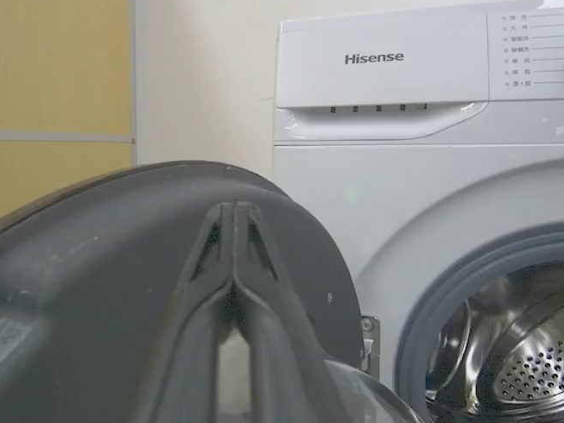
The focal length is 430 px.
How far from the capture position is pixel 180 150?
0.966m

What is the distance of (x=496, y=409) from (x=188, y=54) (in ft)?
2.995

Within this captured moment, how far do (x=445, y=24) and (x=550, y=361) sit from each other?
60.8 centimetres

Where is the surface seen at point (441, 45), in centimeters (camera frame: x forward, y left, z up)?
(38.9, -14.4, 15.1)

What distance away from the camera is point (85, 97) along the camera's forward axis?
0.833m

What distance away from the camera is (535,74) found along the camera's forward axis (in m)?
0.374

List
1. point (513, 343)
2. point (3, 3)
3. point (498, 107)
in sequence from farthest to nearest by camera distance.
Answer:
point (513, 343) > point (3, 3) > point (498, 107)

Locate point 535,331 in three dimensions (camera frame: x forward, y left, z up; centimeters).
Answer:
(74.2, -41.9, -19.8)

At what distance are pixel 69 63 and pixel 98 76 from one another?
3.27 inches

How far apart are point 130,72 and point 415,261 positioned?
2.613 ft

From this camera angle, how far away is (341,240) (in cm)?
43.8

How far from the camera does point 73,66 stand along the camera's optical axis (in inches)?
30.88

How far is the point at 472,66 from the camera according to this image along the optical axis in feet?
1.260

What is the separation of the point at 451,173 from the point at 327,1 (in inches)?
22.52

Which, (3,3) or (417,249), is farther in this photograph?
(3,3)

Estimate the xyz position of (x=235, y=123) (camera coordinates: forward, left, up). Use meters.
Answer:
(0.923, 0.104, 0.195)

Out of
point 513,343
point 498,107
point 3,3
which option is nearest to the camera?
point 498,107

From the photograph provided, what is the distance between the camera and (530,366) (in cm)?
75.1

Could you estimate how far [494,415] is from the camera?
2.505 feet

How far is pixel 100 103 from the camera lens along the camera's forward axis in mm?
876

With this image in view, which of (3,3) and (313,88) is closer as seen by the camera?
(313,88)

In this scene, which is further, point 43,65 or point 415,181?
point 43,65

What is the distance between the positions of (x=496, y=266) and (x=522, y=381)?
46.3 cm
